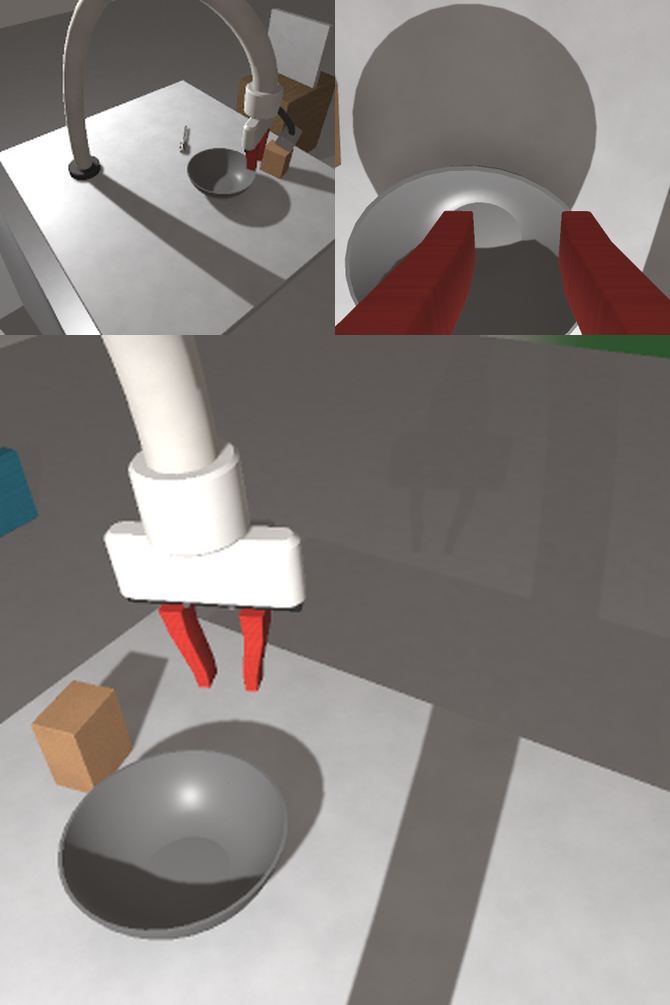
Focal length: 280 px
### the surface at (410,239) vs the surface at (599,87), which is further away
Looks like the surface at (410,239).

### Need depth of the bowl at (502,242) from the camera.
It's 25.7 cm away.

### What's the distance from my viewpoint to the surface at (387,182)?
Roughly 24.6 cm.

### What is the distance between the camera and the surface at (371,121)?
Estimated at 22.9 cm.

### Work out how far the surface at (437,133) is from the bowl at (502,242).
~11.4 cm

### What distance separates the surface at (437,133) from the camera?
About 23.0 cm from the camera.

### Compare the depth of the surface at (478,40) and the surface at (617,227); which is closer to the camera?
That's the surface at (478,40).

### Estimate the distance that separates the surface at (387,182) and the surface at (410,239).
Best guess: 5.2 cm.

